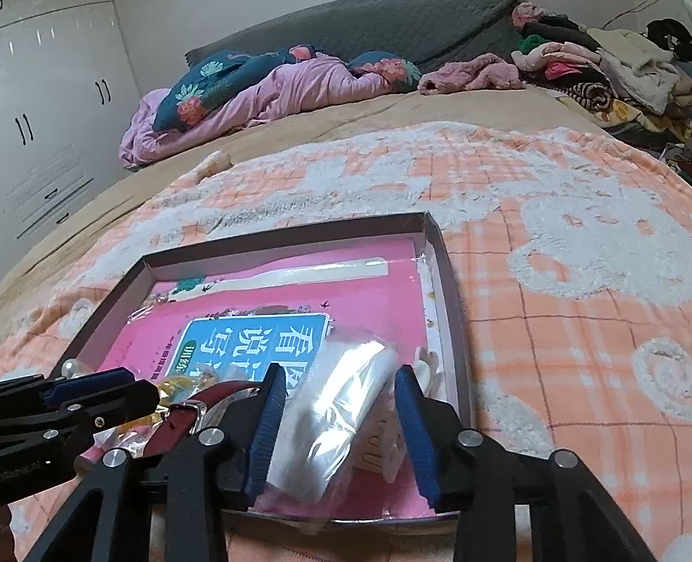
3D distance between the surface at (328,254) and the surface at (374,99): 1.170 metres
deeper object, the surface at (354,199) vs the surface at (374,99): the surface at (374,99)
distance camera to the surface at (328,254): 0.293 metres
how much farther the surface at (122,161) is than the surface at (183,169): 0.387 metres
